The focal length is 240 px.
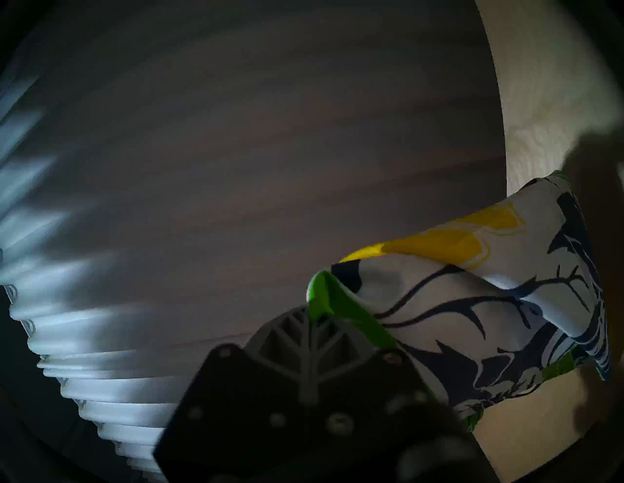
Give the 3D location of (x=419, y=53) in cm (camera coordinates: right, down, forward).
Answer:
(34.6, -58.4, 64.4)

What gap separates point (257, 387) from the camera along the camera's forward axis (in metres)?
0.062

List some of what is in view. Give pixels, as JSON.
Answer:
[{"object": "shorts", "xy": [472, 303]}]

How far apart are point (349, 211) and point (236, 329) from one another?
0.638 meters

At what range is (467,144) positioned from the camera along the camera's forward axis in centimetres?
74.3

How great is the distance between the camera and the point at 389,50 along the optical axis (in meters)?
0.640

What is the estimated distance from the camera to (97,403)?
108.2 centimetres

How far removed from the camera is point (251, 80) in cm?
64.8

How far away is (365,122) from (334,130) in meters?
0.100

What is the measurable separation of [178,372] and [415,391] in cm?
125.3

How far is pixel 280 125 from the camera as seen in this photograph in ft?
2.282

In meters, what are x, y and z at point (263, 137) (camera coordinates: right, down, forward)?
(-0.138, -0.311, 0.704)

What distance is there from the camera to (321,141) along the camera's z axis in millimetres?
719

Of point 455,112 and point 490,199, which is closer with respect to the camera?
point 455,112

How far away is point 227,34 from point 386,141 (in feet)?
1.904

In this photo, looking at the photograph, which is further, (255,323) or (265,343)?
(255,323)

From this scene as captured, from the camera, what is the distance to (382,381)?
0.064 metres

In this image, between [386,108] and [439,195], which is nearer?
[386,108]
